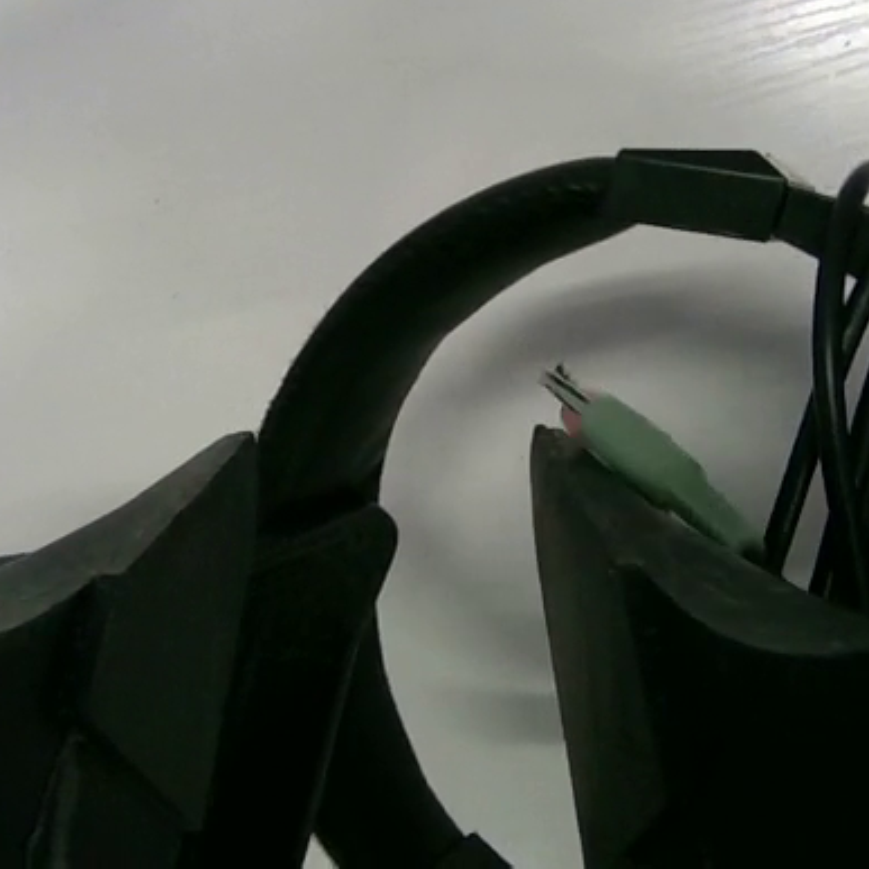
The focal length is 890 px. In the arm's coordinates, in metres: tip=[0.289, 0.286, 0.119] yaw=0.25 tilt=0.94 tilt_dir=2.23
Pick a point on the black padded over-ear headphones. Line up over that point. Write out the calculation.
Black padded over-ear headphones: at (326, 430)
Spot straight below the gripper: (574, 396)
Offset right in the image ~ -0.020 m
Offset up in the image ~ 0.001 m
Image right, in the arm's axes = (cos(yaw), sin(yaw)) = (cos(0.25), sin(0.25)) = (0.969, 0.247)
Image up, in the arm's axes = (-sin(yaw), cos(yaw)) = (-0.247, 0.969)
Move = offset right * image right + offset up * image up = -0.020 * (0.969, 0.247) + 0.001 * (-0.247, 0.969) = (-0.020, -0.004) m
Goal = tip + move = (0.289, 0.286) + (-0.020, -0.004) = (0.269, 0.282) m
Length of the move = sqrt((-0.020)**2 + (-0.004)**2) = 0.02040 m
Lined up before the move (within 0.02 m)? 0.02040 >= 0.02, so no
